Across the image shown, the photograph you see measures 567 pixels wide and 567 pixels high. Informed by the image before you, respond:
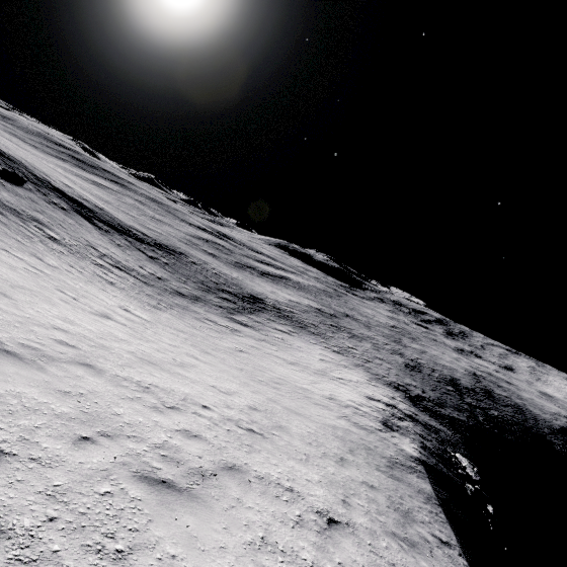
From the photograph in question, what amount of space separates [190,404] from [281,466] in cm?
276

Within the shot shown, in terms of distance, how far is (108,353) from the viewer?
9.12 metres

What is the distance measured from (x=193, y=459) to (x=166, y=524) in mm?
1868

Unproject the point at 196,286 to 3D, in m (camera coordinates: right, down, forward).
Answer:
(-9.50, 0.27, 35.35)

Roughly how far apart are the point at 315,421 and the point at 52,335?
9558 millimetres

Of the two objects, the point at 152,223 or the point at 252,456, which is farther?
the point at 152,223

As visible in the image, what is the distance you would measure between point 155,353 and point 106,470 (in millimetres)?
7274

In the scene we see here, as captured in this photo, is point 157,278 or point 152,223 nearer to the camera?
point 157,278

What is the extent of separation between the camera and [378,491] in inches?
379

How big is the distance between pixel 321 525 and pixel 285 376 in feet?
43.9

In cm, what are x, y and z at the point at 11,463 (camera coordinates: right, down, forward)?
(-321, 212, 387)

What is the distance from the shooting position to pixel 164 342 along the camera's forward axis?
13.9 meters

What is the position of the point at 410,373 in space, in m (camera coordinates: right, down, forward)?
(16.83, 11.87, 43.78)

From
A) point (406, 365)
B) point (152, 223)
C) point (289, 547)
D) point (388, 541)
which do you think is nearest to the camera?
point (289, 547)

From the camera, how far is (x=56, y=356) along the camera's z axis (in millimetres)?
7186

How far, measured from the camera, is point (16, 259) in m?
13.8

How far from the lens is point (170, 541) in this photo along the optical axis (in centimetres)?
403

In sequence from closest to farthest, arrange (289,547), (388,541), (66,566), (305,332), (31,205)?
(66,566), (289,547), (388,541), (31,205), (305,332)

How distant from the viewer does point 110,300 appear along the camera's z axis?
16557 mm

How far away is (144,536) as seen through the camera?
3.89 meters

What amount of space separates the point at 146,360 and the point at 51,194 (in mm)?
31087

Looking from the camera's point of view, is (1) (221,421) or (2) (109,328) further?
(2) (109,328)

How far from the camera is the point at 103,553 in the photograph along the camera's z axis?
3.42 metres
